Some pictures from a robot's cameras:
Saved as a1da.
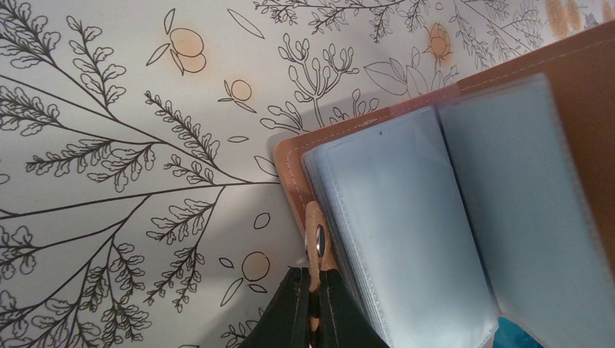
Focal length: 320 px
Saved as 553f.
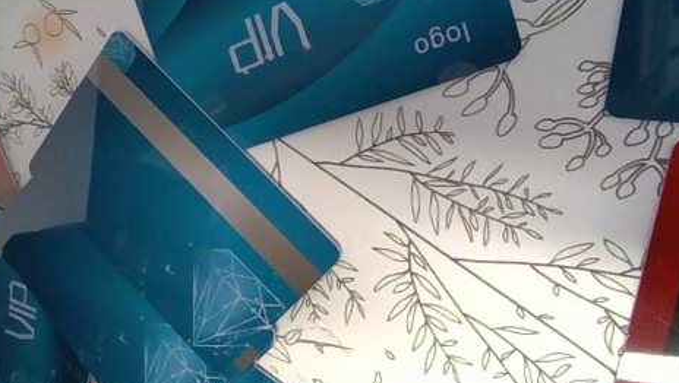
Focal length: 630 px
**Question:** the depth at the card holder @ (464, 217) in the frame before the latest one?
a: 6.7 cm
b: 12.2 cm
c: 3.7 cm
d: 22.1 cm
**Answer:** b

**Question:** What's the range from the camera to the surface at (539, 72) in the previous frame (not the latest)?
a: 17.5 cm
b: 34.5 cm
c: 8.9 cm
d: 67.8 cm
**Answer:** c

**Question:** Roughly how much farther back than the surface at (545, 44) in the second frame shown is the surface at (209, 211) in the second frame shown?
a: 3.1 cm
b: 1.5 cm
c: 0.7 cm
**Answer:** a

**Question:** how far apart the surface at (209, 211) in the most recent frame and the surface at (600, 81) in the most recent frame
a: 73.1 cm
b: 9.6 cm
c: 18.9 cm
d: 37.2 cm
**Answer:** b

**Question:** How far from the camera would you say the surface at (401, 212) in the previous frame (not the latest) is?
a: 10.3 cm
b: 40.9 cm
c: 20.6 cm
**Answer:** a

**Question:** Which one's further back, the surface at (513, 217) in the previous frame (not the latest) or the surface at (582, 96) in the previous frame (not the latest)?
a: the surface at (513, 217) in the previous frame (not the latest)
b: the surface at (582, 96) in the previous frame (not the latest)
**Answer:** a

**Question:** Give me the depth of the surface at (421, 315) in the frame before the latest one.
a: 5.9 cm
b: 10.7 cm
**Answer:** b

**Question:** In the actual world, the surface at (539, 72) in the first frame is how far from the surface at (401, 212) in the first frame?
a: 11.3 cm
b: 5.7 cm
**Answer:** b

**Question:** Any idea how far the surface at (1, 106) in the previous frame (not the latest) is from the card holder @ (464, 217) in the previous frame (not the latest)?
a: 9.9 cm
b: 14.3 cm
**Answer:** b

